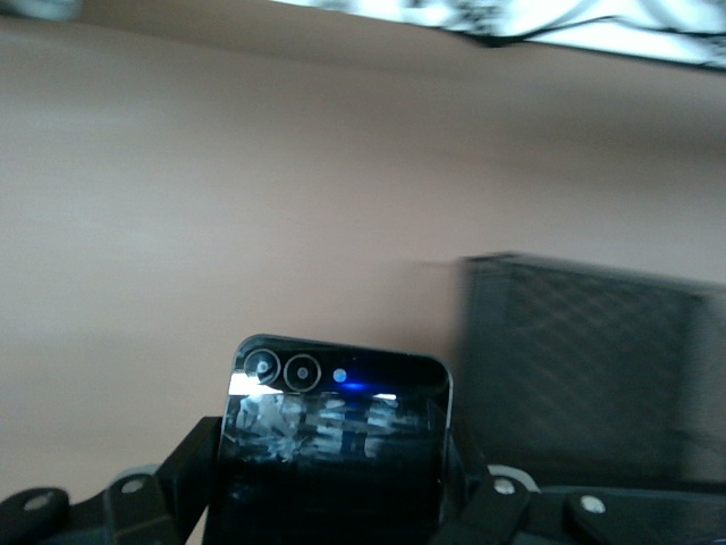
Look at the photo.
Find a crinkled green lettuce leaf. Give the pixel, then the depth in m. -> Crinkled green lettuce leaf not found.
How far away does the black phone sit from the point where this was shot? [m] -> Around 0.152 m.
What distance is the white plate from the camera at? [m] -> No white plate visible.
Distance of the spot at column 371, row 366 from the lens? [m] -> Around 0.157 m.
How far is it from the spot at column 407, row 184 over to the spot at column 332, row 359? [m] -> Around 0.264 m.
